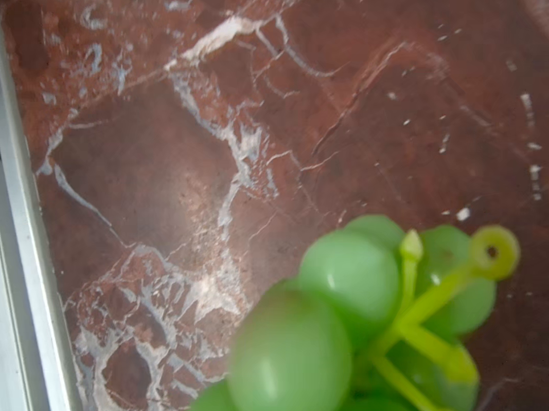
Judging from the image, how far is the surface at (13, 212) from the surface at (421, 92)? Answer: It comes to 206 mm.
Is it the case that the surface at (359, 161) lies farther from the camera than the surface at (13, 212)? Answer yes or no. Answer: No
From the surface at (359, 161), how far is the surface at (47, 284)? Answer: 156 mm or so.
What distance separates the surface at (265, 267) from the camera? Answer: Maybe 155 mm.
